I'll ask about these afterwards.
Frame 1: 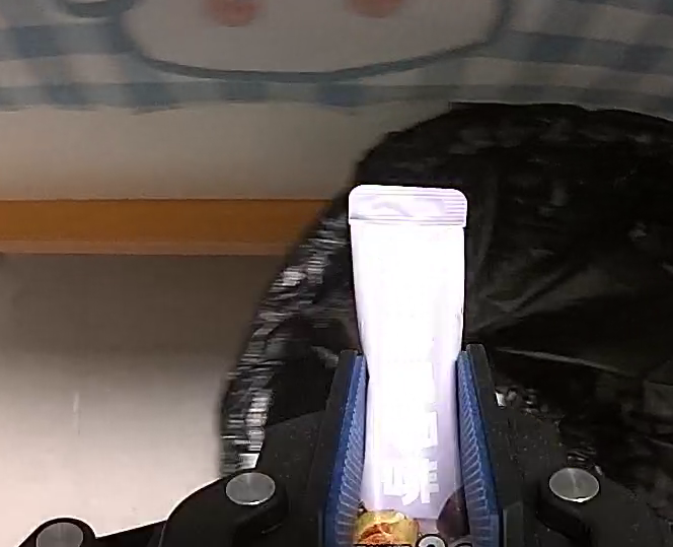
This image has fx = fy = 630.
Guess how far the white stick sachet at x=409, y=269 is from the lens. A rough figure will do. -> 14cm
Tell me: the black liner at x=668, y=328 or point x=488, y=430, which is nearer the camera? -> point x=488, y=430
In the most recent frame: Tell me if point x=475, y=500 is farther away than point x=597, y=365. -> no
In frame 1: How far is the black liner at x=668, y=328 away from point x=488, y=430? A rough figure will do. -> 26cm
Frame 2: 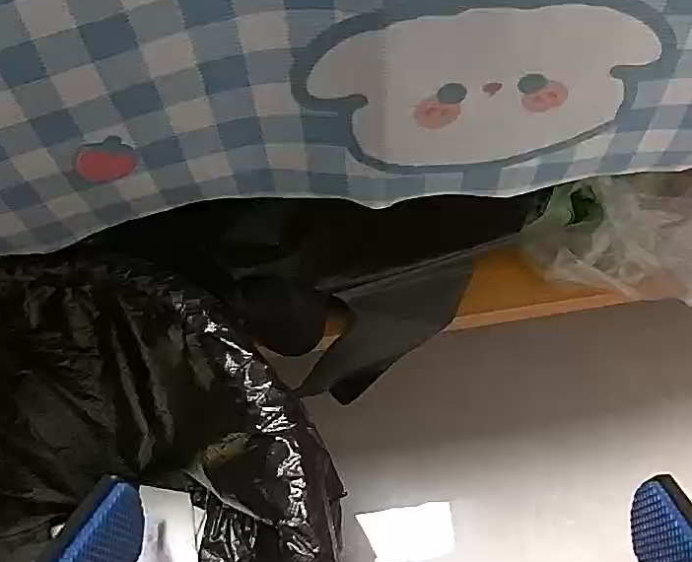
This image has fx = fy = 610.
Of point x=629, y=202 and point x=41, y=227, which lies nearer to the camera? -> point x=41, y=227
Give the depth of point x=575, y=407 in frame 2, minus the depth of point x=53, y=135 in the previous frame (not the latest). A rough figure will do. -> 23cm
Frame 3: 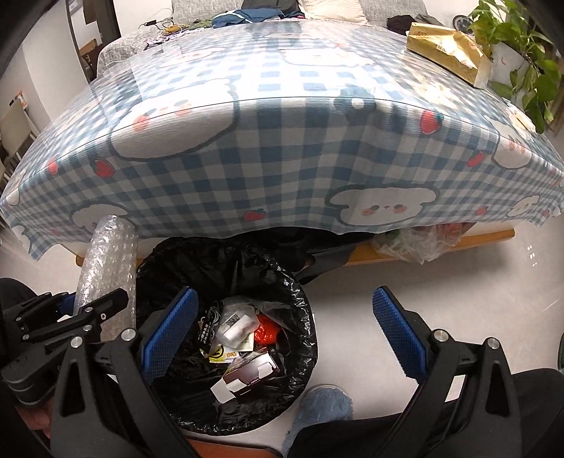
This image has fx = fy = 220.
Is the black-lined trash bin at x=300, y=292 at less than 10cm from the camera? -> no
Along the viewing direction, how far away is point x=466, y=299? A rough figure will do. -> 47cm
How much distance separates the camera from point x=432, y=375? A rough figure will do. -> 4cm
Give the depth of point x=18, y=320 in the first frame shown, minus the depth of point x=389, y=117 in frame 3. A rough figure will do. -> 36cm
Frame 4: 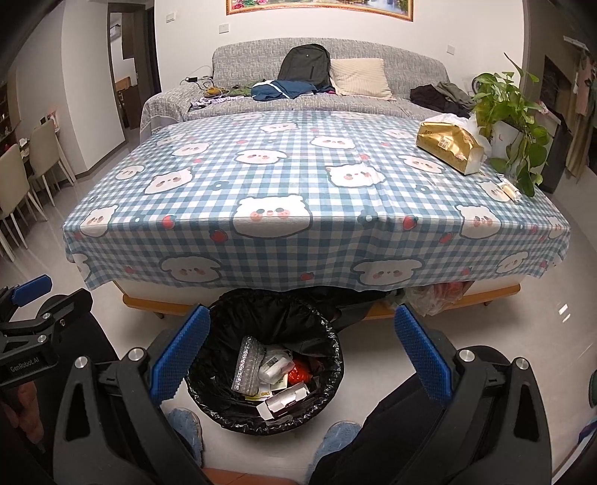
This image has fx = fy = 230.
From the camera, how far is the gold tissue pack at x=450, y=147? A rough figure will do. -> 41cm
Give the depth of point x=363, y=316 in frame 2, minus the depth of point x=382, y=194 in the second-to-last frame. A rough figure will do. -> 15cm
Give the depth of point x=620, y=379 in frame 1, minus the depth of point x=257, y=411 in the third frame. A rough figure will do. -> 17cm
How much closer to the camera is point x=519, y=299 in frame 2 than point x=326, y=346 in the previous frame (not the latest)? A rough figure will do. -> 10cm
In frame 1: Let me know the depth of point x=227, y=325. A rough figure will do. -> 49cm
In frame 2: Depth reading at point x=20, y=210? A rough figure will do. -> 21cm
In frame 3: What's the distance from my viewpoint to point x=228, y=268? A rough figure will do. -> 35cm
